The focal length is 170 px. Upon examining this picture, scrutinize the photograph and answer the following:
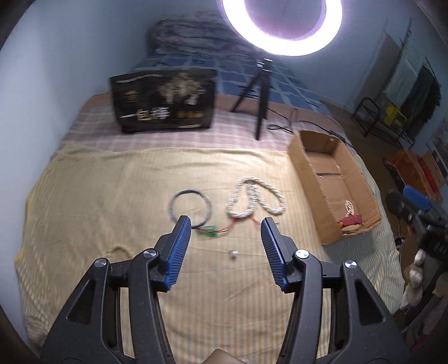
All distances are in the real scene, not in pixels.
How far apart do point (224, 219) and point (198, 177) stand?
0.310 ft

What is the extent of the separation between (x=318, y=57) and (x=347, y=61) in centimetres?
40.7

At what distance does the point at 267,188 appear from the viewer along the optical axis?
0.334m

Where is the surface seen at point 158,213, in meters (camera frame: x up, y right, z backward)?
(-0.061, -0.107, -0.265)

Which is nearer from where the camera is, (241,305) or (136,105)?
(241,305)

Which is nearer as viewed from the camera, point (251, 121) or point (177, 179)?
point (177, 179)

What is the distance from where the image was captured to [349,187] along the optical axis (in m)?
0.367

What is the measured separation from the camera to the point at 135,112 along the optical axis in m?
0.328

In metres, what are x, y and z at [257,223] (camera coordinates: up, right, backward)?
(-0.079, 0.057, -0.284)

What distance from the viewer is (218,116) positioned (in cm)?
45.2

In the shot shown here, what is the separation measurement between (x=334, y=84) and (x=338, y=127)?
57.62 inches

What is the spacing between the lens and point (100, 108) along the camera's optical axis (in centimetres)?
40.2

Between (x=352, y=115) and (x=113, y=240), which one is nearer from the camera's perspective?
(x=113, y=240)

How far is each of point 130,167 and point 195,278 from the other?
23.5 cm

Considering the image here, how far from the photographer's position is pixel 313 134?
1.261 feet

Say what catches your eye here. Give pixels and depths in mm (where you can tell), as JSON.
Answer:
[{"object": "cardboard box", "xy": [305, 165], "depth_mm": 324}, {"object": "dark thin hoop", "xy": [190, 207]}, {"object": "tripod", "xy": [263, 92], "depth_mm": 369}, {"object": "white beaded necklace", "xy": [255, 198]}, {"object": "ring light", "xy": [283, 25]}, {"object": "black printed box", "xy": [165, 101], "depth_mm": 333}]

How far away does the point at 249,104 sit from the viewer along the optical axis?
52.7 cm

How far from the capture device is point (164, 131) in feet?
1.254
